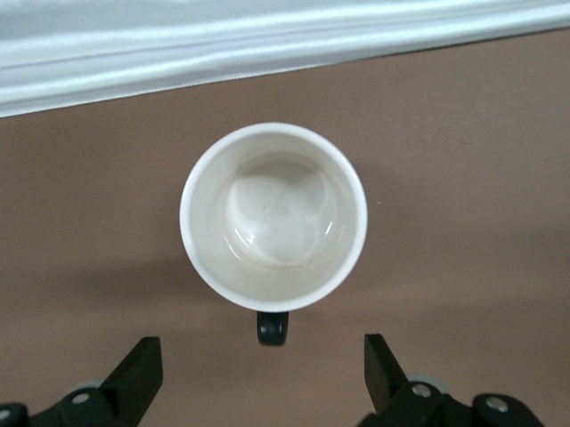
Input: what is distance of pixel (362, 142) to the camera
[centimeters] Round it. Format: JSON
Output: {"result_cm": 24}
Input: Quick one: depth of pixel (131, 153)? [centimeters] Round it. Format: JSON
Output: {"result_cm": 25}
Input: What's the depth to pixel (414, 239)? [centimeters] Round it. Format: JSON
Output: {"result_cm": 25}
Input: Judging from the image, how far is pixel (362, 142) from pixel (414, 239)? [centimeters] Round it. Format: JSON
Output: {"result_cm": 8}
